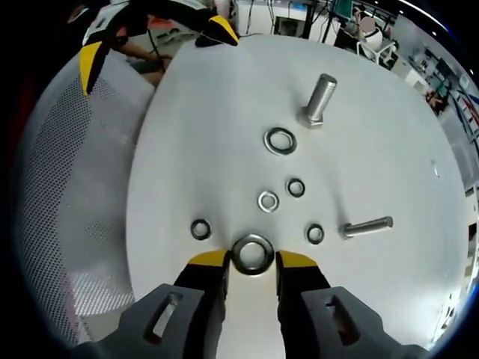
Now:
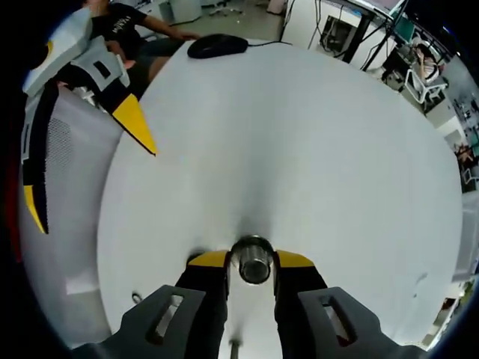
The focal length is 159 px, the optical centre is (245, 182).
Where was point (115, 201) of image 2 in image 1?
[162, 127]
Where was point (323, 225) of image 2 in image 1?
[342, 105]
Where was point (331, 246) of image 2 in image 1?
[355, 116]
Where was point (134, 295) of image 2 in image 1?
[197, 225]
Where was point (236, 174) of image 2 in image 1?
[274, 84]
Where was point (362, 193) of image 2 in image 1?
[353, 92]
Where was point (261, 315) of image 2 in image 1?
[349, 174]
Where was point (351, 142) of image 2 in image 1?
[331, 71]
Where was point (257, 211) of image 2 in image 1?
[299, 98]
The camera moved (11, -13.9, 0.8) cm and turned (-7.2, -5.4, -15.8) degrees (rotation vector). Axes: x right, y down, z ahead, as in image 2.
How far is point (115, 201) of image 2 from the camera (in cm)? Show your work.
Same point in image 1: (162, 127)
Lens distortion: too large to triangulate
Depth: about 15.7 cm
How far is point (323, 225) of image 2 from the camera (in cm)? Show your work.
Same point in image 1: (342, 105)
Lens distortion: too large to triangulate
Depth: about 15.1 cm
